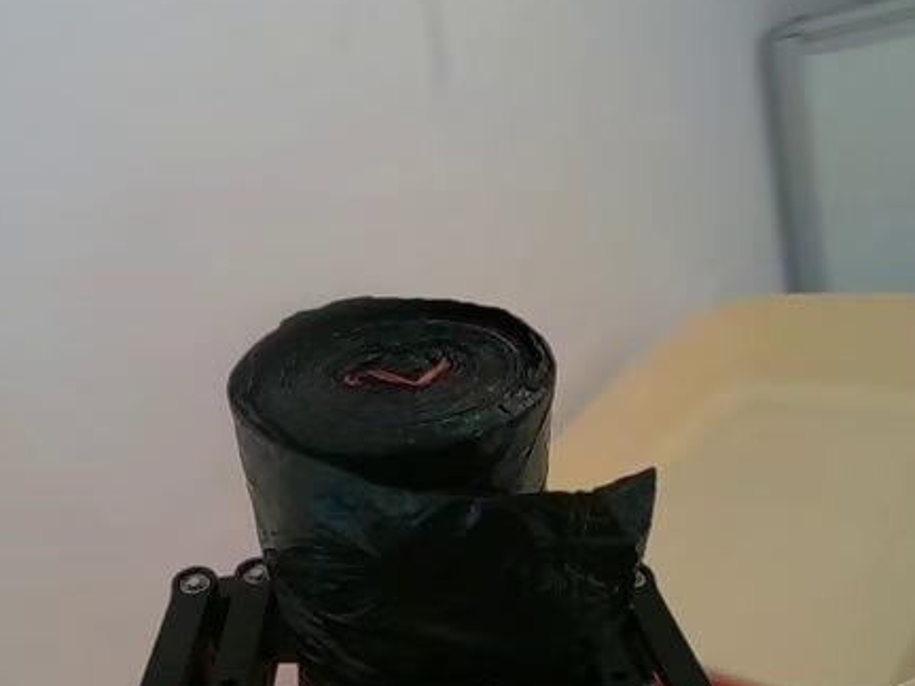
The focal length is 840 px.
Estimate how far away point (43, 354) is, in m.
0.341
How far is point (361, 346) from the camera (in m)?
0.133
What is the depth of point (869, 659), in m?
0.446
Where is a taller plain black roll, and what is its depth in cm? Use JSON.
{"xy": [390, 418], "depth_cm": 11.7}
